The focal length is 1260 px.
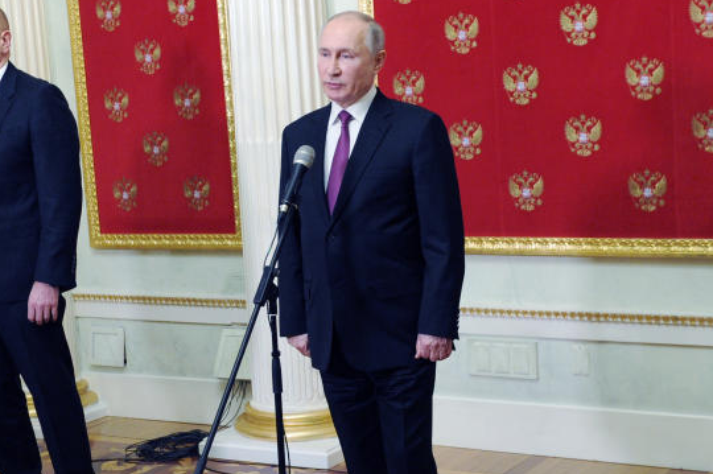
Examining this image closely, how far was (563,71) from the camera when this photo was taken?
4.56 meters

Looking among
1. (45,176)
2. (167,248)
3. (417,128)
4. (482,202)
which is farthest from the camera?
(167,248)

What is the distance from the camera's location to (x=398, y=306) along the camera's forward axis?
3.11 meters

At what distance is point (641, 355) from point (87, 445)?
1.97 metres

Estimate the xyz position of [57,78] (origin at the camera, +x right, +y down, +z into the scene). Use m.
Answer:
(-1.37, -0.72, 5.95)

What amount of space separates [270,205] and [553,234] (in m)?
1.10

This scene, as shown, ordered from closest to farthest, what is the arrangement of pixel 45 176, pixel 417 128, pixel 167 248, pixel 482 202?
pixel 417 128 → pixel 45 176 → pixel 482 202 → pixel 167 248

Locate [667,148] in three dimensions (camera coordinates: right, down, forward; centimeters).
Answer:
(109, -31, 439)

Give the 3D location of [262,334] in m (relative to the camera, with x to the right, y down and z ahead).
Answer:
(-0.37, 0.39, 5.02)

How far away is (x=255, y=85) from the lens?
4.90m

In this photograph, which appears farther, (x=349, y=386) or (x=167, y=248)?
(x=167, y=248)

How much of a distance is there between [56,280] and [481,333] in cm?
172

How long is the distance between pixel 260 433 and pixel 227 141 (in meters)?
1.27

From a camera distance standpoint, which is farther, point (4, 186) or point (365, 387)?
point (4, 186)

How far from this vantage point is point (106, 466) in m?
5.03

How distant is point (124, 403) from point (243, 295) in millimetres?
864

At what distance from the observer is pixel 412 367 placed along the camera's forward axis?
3098 mm

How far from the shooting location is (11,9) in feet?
18.7

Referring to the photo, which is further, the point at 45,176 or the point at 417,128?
the point at 45,176

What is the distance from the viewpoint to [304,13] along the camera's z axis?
4.88 metres

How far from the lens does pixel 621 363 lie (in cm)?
460

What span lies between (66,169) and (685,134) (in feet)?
6.80

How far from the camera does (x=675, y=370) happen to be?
450 centimetres
